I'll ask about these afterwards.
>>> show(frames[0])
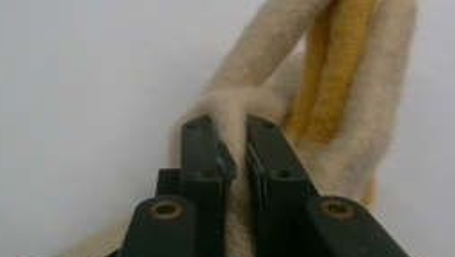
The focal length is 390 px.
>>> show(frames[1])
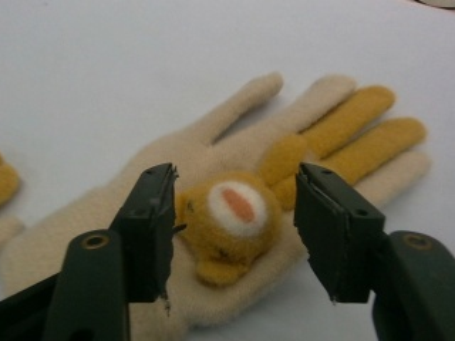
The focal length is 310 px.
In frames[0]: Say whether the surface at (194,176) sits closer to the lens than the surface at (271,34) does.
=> Yes
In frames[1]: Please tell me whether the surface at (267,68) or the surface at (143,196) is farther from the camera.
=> Given the surface at (267,68) and the surface at (143,196), the farther one from the lens is the surface at (267,68).
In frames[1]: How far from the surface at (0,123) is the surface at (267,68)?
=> The surface at (0,123) lies at a distance from the surface at (267,68) of about 166 millimeters.
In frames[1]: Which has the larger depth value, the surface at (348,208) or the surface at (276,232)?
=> Between the surface at (348,208) and the surface at (276,232), the object deeper in the scene is the surface at (276,232).
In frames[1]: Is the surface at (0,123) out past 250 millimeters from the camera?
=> No
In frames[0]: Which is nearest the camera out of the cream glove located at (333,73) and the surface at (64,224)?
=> Of the cream glove located at (333,73) and the surface at (64,224), nearest the camera position is the cream glove located at (333,73).
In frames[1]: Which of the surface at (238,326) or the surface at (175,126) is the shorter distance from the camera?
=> From the camera's viewpoint, the closer of the surface at (238,326) and the surface at (175,126) is the surface at (238,326).
